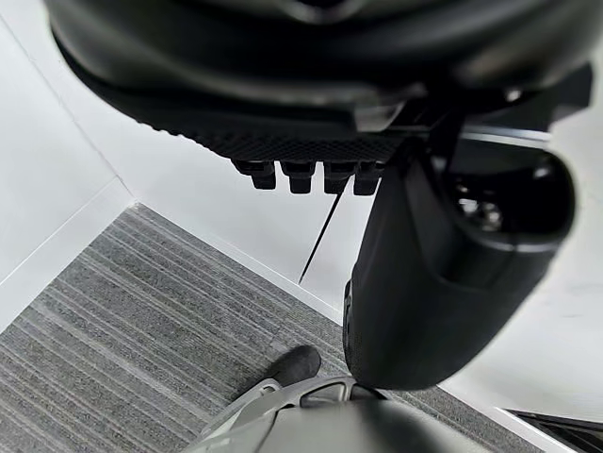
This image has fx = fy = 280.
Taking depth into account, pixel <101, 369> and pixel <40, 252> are 23.4 cm apart.
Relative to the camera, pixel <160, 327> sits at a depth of 54.7 cm.
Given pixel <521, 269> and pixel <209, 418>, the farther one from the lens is pixel <209, 418>.
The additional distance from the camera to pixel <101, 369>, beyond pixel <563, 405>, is 15.4 cm.
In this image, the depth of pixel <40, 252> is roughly 49.6 cm.
